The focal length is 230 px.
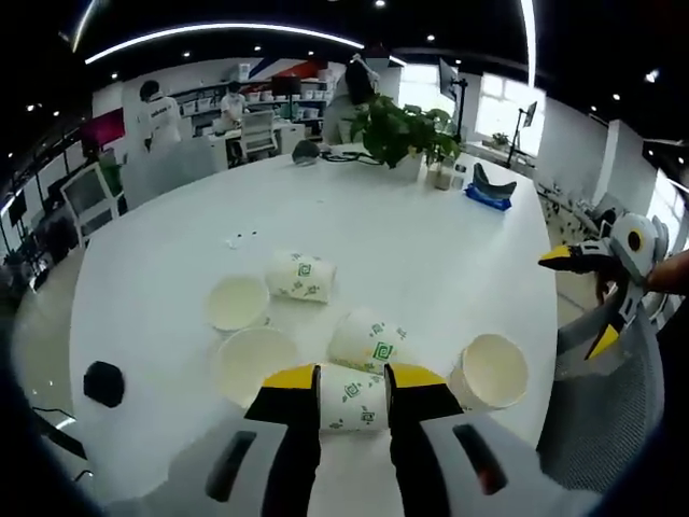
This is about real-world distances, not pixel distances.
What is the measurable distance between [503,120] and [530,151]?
940mm

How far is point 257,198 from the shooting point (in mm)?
581

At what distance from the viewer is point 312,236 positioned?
0.440 m

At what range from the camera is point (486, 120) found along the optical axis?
12.744ft

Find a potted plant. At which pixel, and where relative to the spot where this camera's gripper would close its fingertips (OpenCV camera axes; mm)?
(401, 129), offset (154, -428, 463)

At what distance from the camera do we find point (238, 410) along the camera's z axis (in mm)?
178

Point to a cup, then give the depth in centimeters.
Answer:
(368, 339), 19.9 centimeters

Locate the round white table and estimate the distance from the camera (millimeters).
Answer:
[366,232], 465 millimeters

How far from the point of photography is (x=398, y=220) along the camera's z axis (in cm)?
51.6

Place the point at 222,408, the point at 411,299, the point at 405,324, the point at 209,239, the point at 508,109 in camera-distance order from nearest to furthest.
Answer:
the point at 222,408, the point at 405,324, the point at 411,299, the point at 209,239, the point at 508,109

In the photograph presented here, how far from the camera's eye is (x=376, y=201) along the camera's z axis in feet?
1.935

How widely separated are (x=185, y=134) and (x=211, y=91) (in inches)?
106.90

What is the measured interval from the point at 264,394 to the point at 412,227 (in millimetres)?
468

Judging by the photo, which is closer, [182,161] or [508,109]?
[182,161]

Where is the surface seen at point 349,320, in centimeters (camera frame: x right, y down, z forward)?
(-0.1, 5.9, 20.7)

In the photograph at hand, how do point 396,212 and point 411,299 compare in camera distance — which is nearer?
point 411,299

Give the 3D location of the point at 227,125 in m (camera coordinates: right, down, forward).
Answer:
(-2.064, -2.222, 2.962)

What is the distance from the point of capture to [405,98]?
4650 millimetres

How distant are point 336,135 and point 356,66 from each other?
1.748 ft

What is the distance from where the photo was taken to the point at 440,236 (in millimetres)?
470
